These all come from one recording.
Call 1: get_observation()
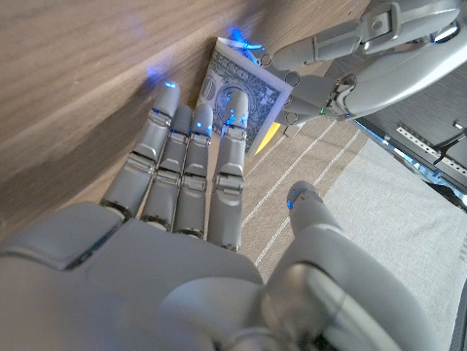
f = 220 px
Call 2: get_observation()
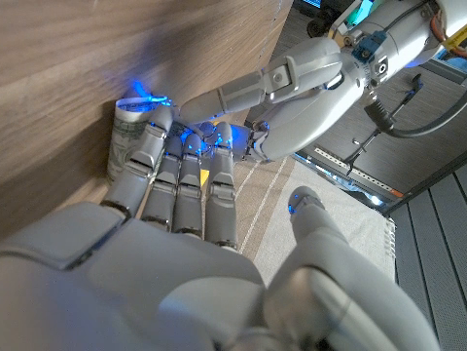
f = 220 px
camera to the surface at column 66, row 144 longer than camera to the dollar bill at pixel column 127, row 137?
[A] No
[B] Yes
[A]
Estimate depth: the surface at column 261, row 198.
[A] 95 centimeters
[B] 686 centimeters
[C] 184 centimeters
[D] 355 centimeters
[A]
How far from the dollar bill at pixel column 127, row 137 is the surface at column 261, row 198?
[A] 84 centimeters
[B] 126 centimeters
[A]
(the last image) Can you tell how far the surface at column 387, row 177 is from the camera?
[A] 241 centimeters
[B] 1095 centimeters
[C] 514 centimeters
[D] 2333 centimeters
[A]
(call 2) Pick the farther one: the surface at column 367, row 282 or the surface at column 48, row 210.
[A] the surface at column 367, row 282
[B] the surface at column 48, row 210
[B]
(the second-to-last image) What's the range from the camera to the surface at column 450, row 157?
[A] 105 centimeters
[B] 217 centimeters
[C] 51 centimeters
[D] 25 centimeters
[B]
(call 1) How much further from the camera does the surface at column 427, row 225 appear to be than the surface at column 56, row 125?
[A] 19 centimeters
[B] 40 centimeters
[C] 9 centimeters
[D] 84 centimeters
[D]
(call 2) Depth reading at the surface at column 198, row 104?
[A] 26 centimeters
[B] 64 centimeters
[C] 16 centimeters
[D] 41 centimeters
[C]
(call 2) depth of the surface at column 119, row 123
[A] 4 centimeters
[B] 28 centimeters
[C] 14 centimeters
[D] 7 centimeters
[C]
